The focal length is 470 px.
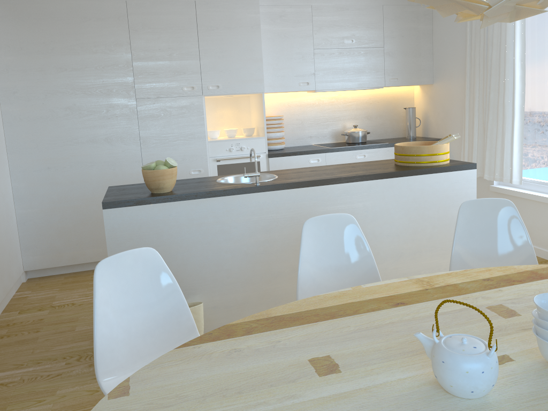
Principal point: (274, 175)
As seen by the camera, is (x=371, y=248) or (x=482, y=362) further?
(x=371, y=248)

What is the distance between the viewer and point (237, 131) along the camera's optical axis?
5.14 metres

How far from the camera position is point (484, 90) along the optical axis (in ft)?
14.4

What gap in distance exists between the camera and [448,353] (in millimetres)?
1080

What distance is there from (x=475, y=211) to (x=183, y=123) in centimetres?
284

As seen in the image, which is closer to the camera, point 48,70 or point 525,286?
point 525,286

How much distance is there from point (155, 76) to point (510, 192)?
3.36 m

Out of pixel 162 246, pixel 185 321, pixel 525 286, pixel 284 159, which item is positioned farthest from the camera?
pixel 284 159

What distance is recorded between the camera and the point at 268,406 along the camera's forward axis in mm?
1093

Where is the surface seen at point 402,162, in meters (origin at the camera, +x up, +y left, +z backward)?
(0.09, -0.90, -3.30)

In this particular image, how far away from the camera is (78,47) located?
13.4 ft

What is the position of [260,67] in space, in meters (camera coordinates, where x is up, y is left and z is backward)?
(1.04, 0.13, -4.54)

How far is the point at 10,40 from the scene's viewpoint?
3942 mm

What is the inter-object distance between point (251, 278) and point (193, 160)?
6.18ft

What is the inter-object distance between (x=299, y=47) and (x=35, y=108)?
8.32 feet

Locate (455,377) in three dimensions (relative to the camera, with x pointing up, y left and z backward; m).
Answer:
(-0.45, -0.41, -1.06)

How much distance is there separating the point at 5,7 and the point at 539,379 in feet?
14.4

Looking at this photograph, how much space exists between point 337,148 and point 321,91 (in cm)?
76

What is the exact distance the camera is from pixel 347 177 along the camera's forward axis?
9.69ft

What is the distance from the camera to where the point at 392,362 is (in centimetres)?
125

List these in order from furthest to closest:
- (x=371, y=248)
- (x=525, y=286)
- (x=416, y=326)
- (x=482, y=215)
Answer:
(x=371, y=248) > (x=482, y=215) > (x=525, y=286) > (x=416, y=326)

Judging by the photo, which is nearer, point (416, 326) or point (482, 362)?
point (482, 362)

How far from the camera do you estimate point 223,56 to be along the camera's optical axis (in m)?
4.43
